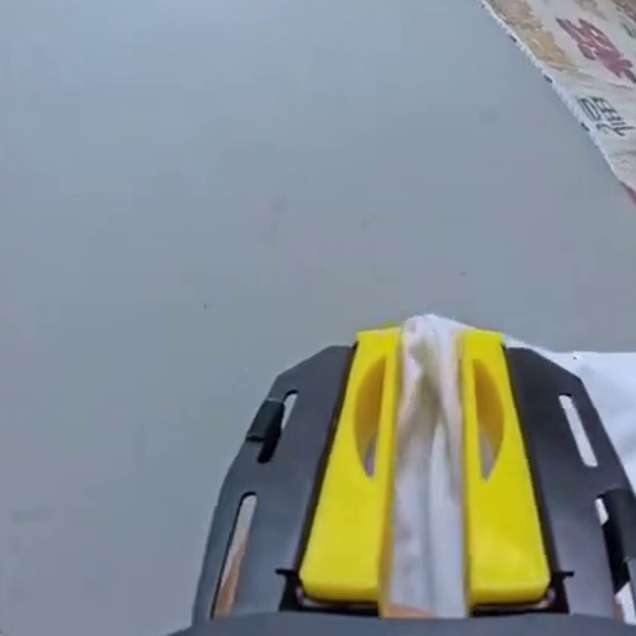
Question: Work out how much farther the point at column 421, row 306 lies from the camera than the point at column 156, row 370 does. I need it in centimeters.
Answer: 3.5cm

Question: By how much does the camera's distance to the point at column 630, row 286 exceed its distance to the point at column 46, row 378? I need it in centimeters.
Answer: 8.2cm

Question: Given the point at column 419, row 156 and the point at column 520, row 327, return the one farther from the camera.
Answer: The point at column 419, row 156

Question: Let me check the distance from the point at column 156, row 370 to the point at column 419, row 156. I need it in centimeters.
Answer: 20.1cm

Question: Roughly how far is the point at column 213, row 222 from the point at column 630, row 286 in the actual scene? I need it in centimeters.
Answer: 28.4cm

